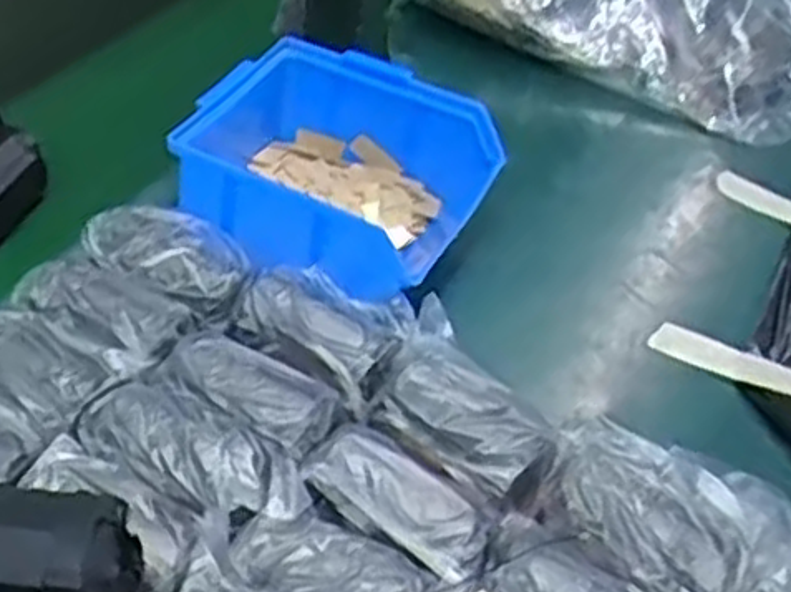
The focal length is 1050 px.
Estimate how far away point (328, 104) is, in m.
0.50
